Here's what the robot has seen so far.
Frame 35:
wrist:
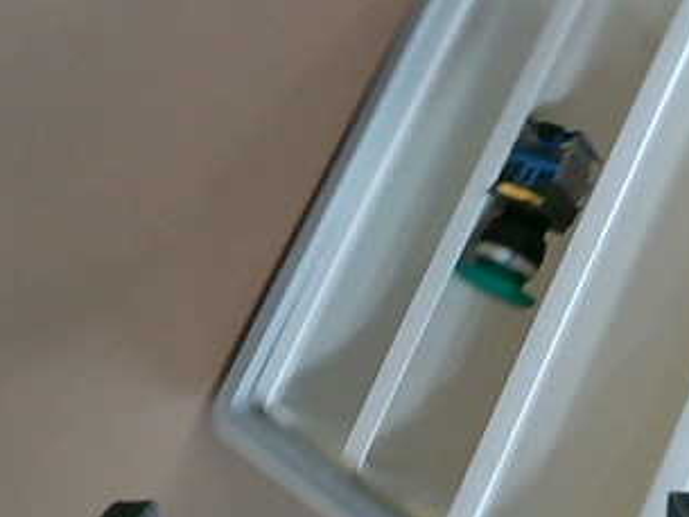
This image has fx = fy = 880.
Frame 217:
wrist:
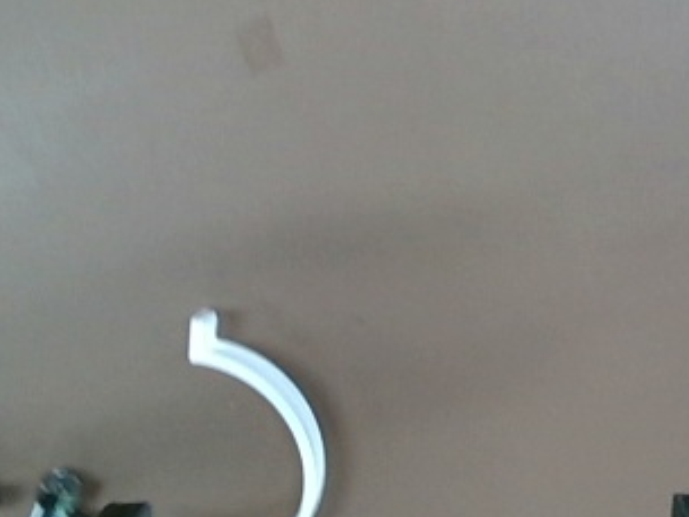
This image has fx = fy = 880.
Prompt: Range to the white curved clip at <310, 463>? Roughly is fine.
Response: Roughly 22 in.

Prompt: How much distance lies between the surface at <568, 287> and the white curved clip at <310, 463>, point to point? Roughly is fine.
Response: My estimate is 7 in.

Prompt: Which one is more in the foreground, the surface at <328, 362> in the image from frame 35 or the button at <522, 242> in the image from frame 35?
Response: That's the button at <522, 242> in the image from frame 35.

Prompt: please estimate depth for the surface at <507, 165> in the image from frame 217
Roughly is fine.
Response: Somewhere near 20 in.

